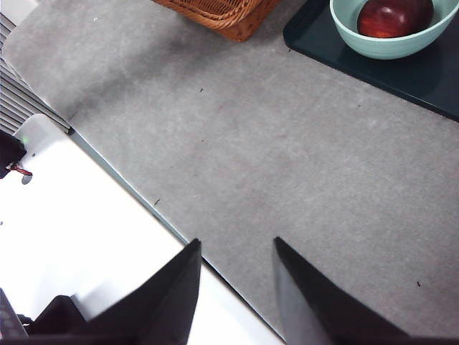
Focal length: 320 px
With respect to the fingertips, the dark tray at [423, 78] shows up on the right side of the frame.
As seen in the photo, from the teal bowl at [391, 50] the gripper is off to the left.
